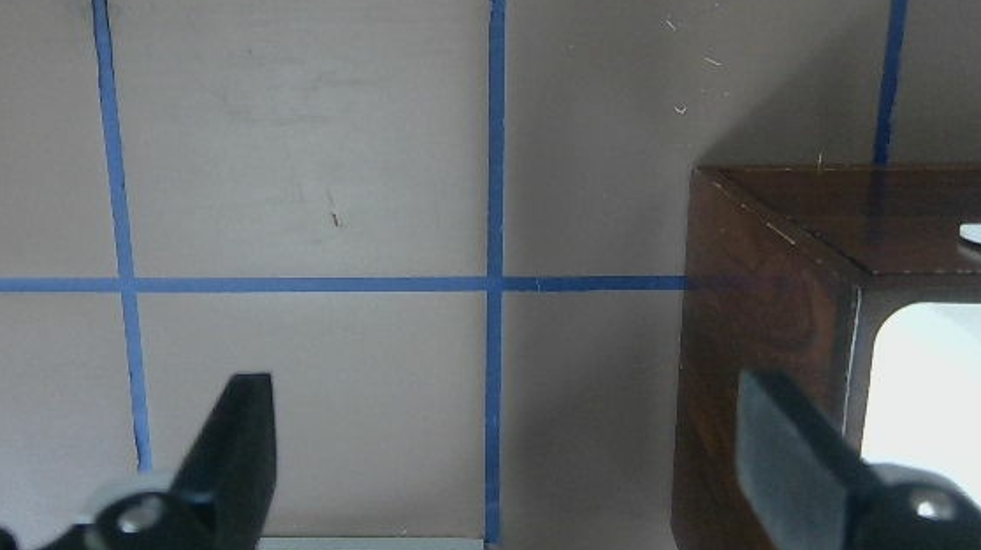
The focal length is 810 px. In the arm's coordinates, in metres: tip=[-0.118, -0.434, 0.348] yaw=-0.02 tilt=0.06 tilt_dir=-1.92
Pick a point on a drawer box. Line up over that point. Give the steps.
Drawer box: at (777, 352)
Spot straight below the gripper: (470, 161)
Offset right in the image ~ 0.149 m
Offset up in the image ~ -0.077 m
Image right, in the arm's axes = (cos(yaw), sin(yaw)) = (cos(-0.02), sin(-0.02)) = (1.000, -0.020)
Image up, in the arm's axes = (-sin(yaw), cos(yaw)) = (0.020, 1.000)
Move = offset right * image right + offset up * image up = 0.149 * (1.000, -0.020) + (-0.077) * (0.020, 1.000) = (0.147, -0.080) m
Target = tip + move = (-0.118, -0.434) + (0.147, -0.080) = (0.029, -0.514) m
Length of the move = sqrt(0.147**2 + (-0.080)**2) = 0.167 m
Lined up already (within 0.02 m)? 0.167 >= 0.02, so no
